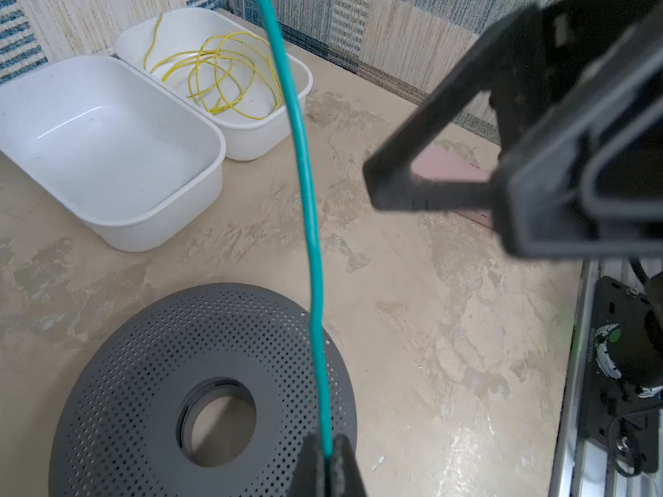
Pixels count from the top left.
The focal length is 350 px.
> Find the distance between the point at column 404, row 366 and the camera.
A: 41 inches
B: 72 inches
C: 14 inches
D: 24 inches
C
> Find the distance between the point at column 428, row 354 and the camera.
A: 8 inches
B: 14 inches
B
> Find the distance between the point at column 158, row 51 and the camera.
A: 20 inches
B: 10 inches
C: 3 inches
D: 6 inches
A
> Find the distance between the point at column 80, row 353 and the camera.
A: 3 inches
B: 6 inches
C: 12 inches
C
